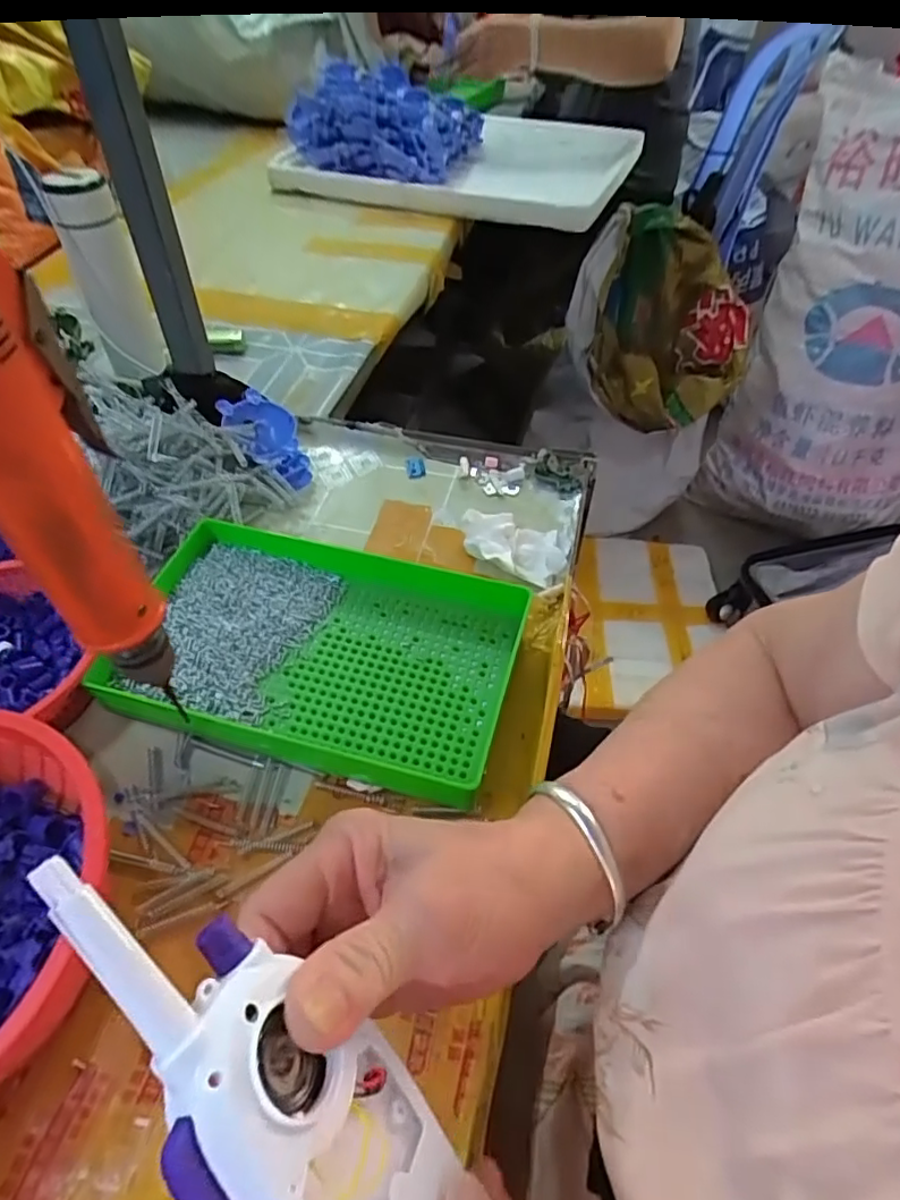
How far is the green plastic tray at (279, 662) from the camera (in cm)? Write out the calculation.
Endpoints: (91, 667), (484, 776)
Real span ≈ 25.7 cm
Apparent span = √((484 - 91)² + (776 - 667)²) = 408 px
Focal length ≈ 660 px
Distance = focal length · real span / apparent span = 660 · 25.7 / 408 = 41.6 cm
